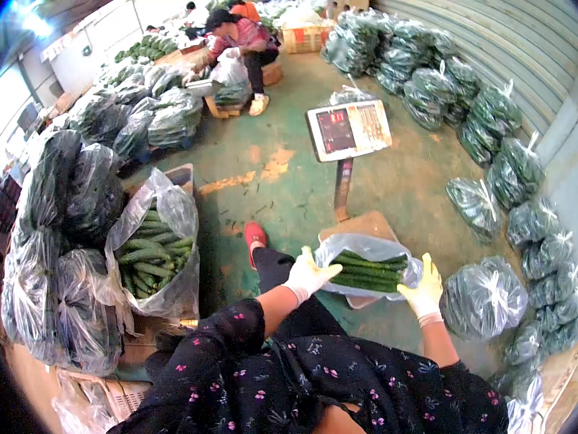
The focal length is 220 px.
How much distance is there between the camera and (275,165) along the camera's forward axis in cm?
120.8

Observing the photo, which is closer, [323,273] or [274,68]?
[323,273]

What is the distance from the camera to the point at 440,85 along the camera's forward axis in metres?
0.965

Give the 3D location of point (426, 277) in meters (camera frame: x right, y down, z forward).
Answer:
(0.333, 0.151, 0.453)

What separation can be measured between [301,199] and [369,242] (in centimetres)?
46.9

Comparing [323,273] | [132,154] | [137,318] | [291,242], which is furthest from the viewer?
[132,154]

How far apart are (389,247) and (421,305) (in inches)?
9.73

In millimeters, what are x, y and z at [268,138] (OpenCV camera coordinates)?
(-132, -494, 1334)

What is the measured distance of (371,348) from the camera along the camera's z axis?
0.237 meters

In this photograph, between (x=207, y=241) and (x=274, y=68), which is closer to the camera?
(x=207, y=241)

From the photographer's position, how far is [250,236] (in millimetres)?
954

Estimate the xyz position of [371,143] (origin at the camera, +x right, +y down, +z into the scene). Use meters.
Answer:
(0.237, -0.215, 0.584)

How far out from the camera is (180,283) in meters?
0.667

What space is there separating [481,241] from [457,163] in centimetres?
55.1

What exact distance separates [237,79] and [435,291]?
163.9 centimetres

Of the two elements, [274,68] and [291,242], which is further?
[274,68]

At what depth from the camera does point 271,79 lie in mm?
1553

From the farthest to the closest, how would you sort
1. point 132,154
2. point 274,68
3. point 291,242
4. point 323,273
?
point 274,68
point 132,154
point 291,242
point 323,273

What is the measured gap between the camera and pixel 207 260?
0.993m

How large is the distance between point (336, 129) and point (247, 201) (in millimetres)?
659

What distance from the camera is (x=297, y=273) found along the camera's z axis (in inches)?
18.34

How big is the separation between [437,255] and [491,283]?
1.060 feet

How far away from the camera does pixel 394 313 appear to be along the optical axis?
78.2 cm
